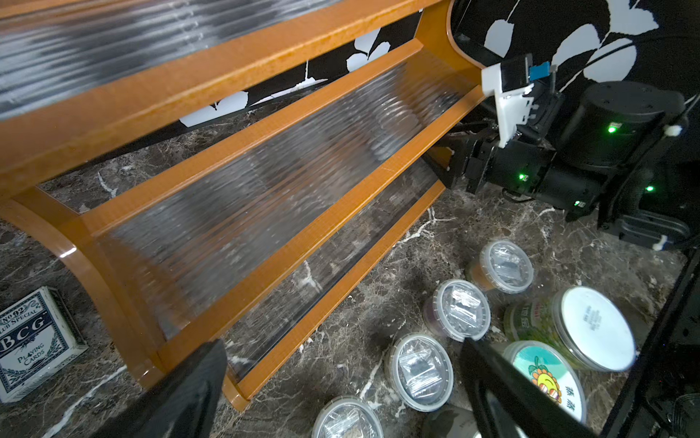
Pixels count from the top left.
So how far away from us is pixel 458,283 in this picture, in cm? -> Estimated at 32.0 cm.
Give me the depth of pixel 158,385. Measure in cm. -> Pixel 158,385 sits about 7.1 cm away.
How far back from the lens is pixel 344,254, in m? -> It's 0.382 m away.
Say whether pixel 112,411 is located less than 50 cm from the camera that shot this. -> yes
